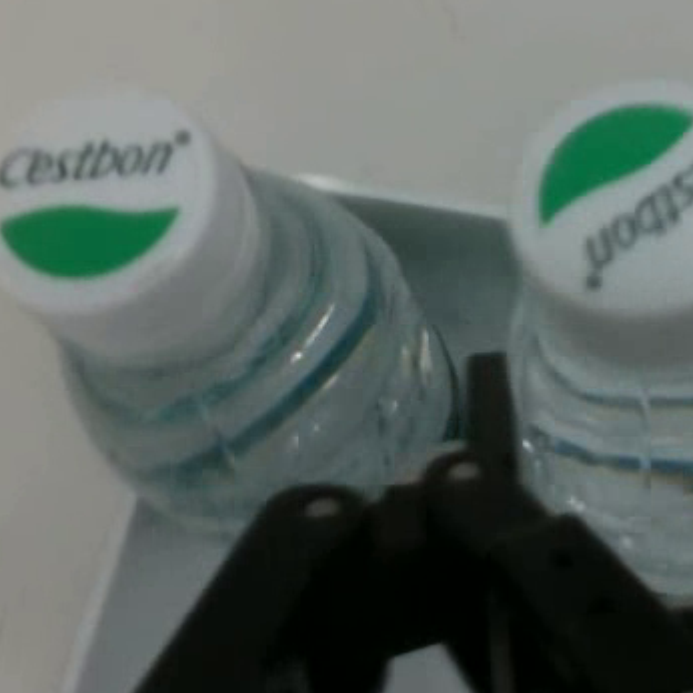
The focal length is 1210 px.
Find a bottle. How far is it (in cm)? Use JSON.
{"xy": [253, 351], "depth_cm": 16.2}
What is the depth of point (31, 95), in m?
0.385
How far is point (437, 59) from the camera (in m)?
0.372
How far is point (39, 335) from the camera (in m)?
0.355
